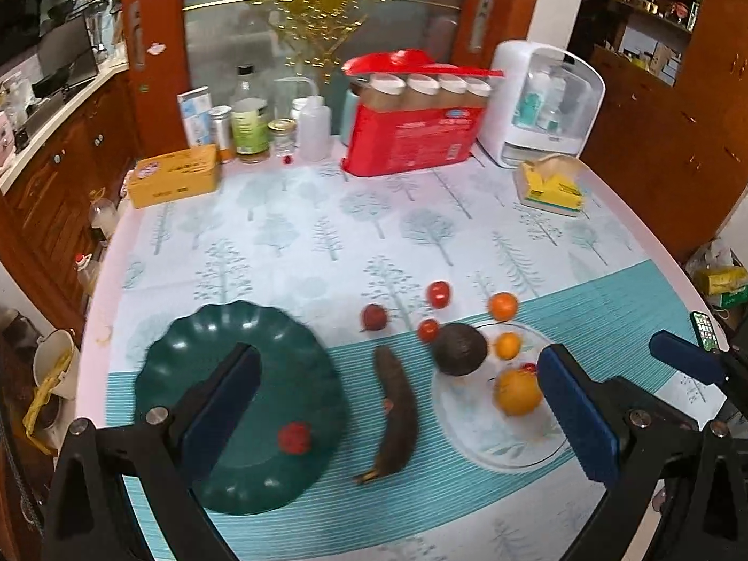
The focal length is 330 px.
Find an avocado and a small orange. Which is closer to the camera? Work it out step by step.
Avocado: at (459, 349), depth: about 32.4 cm
Small orange: at (507, 345), depth: about 36.4 cm
Compare the depths: 32.4 < 36.4
Closer: avocado
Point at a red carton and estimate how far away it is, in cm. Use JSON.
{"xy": [413, 141], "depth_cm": 56.2}
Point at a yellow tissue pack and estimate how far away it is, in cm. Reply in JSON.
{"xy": [549, 188], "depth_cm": 57.7}
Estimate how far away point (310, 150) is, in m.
0.60
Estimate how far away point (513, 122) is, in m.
0.61
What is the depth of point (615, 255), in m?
0.55
